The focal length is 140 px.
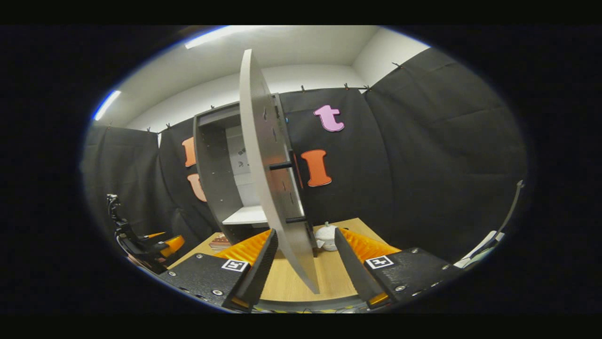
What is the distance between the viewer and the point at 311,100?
3.288 ft

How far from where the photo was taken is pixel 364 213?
3.635 ft

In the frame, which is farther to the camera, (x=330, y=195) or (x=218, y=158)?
(x=330, y=195)

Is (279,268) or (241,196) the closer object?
(279,268)

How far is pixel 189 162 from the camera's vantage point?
36.36 inches

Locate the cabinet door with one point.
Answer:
[273, 188]

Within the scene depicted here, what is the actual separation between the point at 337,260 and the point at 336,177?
69.1 cm

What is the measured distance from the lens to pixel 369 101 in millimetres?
992

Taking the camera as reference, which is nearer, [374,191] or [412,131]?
[412,131]

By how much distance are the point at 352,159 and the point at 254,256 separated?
108.9 cm

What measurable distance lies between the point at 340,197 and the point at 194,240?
1.571 m

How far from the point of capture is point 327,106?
1002 millimetres

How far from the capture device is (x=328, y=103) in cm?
100.6

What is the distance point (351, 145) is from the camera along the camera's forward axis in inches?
41.00

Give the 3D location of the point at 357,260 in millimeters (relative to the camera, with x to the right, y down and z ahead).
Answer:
(42, 66, 82)

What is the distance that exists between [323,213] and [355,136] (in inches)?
29.48

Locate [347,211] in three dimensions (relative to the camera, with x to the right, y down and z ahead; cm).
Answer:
(37.7, 28.2, 110.5)

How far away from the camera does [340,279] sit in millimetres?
425
